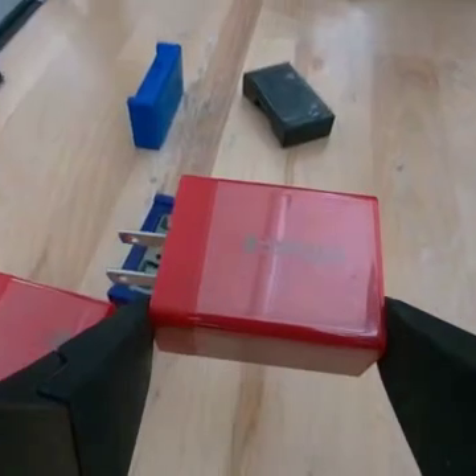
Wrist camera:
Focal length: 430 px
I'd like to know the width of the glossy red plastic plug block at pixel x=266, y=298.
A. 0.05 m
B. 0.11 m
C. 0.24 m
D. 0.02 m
A

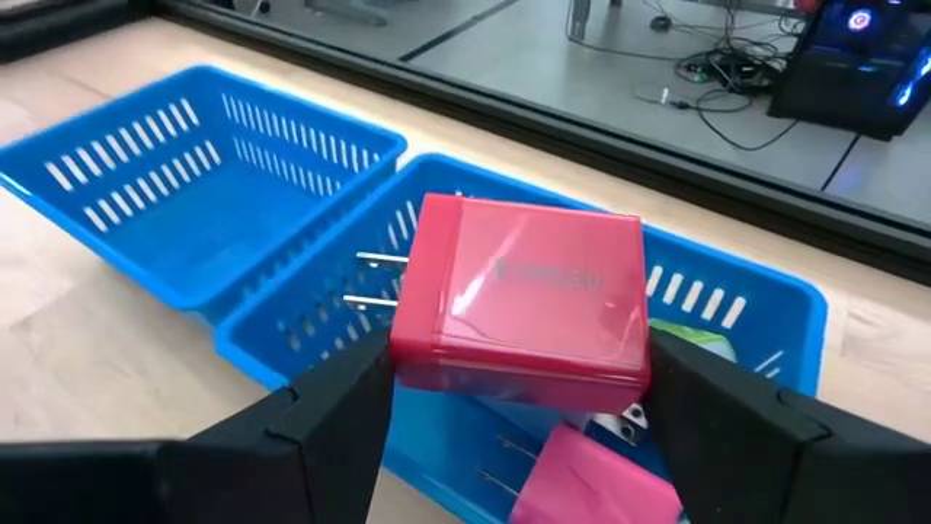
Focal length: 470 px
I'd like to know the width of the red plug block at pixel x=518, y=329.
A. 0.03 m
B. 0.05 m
B

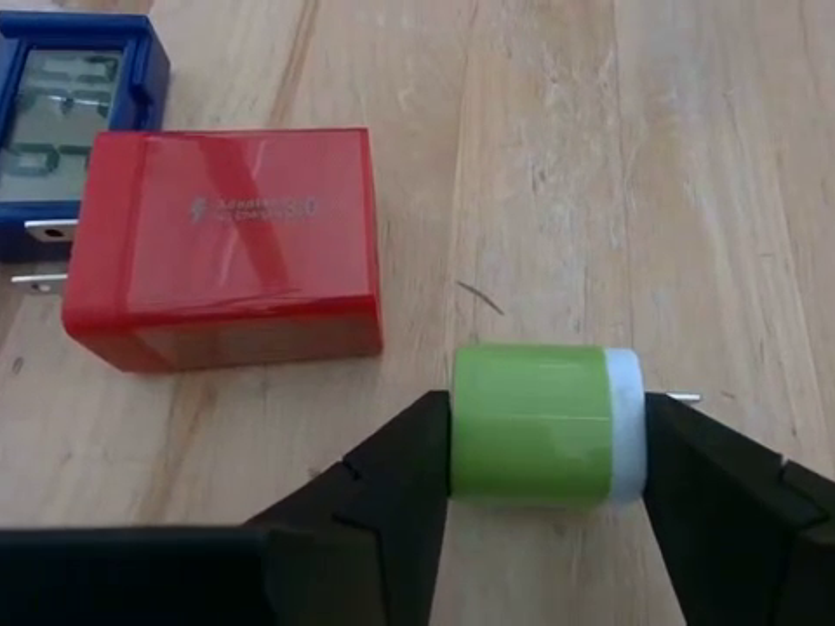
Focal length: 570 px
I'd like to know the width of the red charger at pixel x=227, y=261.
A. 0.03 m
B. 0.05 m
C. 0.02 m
B

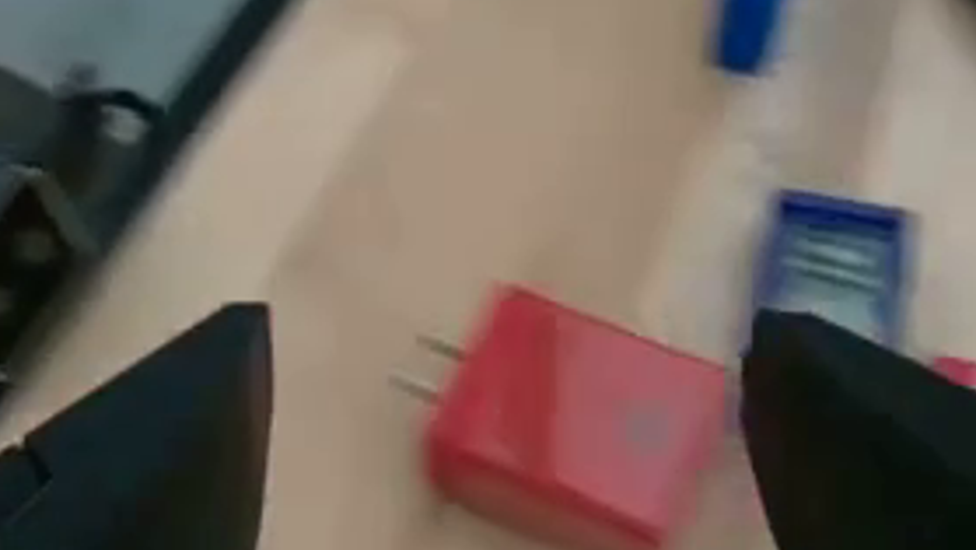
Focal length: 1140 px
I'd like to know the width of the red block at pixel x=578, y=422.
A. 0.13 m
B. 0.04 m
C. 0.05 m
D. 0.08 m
C

